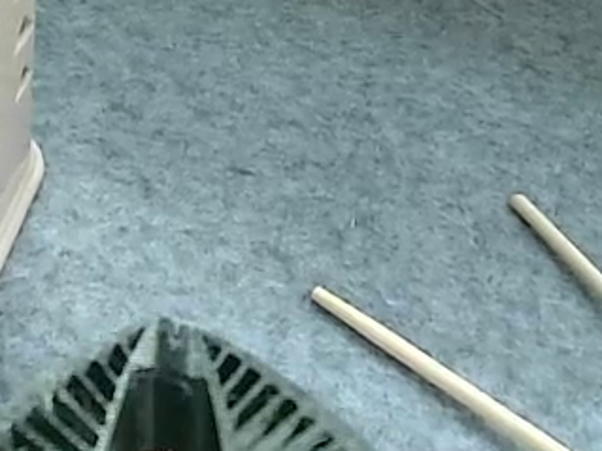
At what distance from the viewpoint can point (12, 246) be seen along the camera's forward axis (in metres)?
0.24

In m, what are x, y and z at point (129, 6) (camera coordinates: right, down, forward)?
(-0.068, -0.087, 0.330)

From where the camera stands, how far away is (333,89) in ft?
1.06

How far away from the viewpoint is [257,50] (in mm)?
329

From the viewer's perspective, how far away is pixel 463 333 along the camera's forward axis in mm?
259

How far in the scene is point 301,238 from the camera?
0.880ft

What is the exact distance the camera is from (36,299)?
230 mm

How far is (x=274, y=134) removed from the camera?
298 millimetres

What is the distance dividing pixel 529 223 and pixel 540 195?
1.8 cm

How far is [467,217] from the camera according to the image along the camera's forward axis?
29.3 centimetres

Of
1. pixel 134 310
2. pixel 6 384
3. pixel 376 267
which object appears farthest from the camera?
pixel 376 267

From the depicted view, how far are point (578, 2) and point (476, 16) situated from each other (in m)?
0.06

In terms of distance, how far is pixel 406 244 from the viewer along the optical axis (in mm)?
278

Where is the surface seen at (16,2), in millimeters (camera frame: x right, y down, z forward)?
(-66, -52, 192)

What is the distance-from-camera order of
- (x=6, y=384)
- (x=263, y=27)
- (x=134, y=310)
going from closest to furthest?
1. (x=6, y=384)
2. (x=134, y=310)
3. (x=263, y=27)

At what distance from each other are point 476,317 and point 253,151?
0.09 m

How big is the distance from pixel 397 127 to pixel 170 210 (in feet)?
0.32

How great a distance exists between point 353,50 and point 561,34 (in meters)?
0.10

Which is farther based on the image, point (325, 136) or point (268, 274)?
point (325, 136)

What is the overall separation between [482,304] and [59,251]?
12.9cm

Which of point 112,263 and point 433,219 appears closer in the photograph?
point 112,263

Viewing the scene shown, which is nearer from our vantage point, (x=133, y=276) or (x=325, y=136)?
(x=133, y=276)

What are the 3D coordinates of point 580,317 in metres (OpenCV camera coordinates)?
(0.086, 0.028, 0.274)
